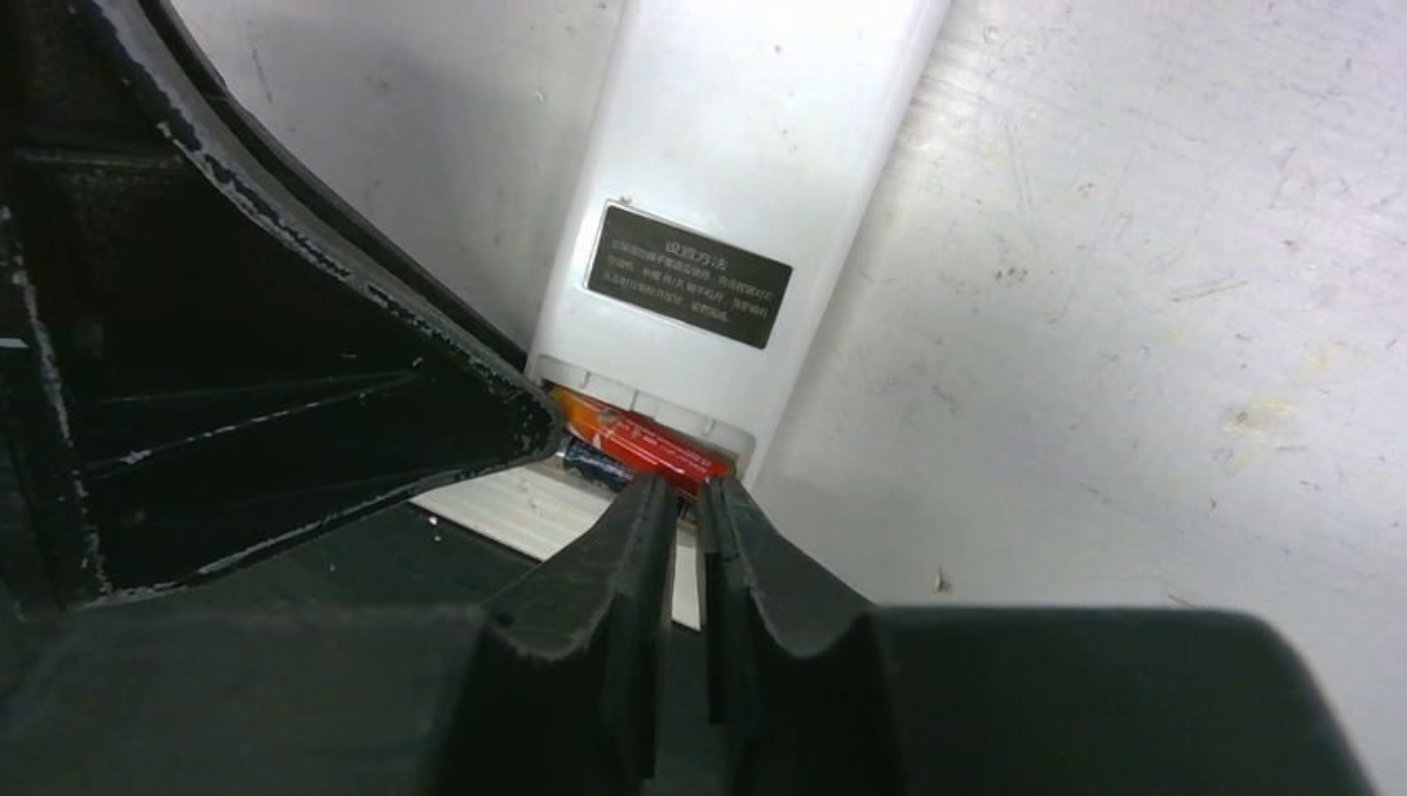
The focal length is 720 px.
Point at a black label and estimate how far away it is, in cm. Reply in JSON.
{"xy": [689, 274], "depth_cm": 13.8}
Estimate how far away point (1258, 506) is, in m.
0.147
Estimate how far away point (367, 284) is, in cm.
10.9
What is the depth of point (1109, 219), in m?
0.138
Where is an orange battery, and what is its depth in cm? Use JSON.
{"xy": [637, 445], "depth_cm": 15.2}
